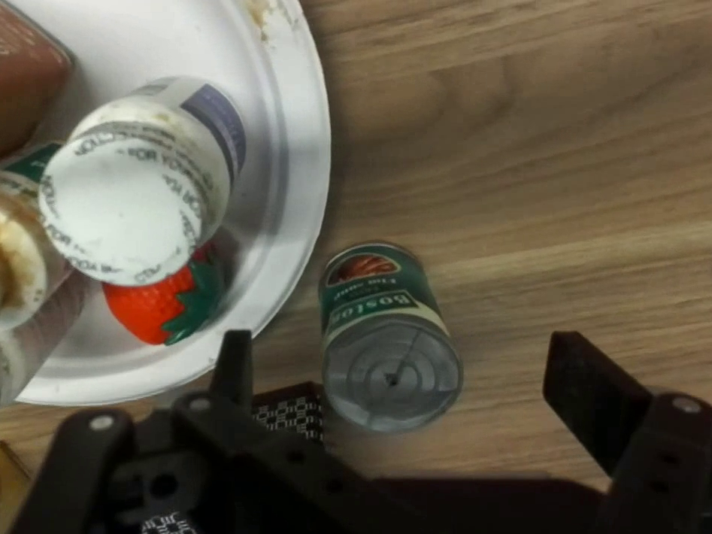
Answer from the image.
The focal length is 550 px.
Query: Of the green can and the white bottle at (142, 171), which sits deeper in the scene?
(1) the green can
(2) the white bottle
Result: 1
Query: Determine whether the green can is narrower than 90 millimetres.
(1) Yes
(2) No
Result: 1
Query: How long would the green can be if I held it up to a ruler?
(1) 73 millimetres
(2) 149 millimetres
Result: 1
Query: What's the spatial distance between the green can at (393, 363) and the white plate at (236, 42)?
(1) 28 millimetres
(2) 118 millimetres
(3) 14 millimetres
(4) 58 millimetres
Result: 2
